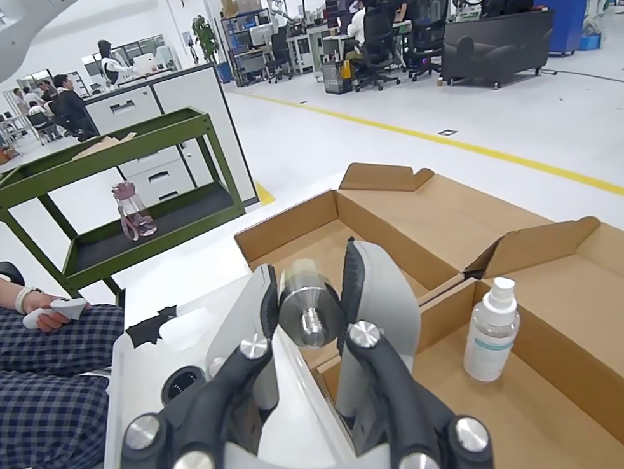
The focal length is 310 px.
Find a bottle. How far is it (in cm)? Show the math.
Pixel: (490, 334)
Edge pixels: (470, 324), (516, 335)
Size in the image = sqrt((516 - 470)**2 + (335 - 324)**2) = 47 px
Physical size ~ 4.0 cm
Distance from the camera = focal length * physical size / size in the image = 310 * 4.0 / 47 = 26.4 cm
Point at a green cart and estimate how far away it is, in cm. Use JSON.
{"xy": [97, 165], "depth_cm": 84.3}
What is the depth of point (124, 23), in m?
4.929
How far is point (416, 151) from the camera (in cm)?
225.1
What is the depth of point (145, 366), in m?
0.400
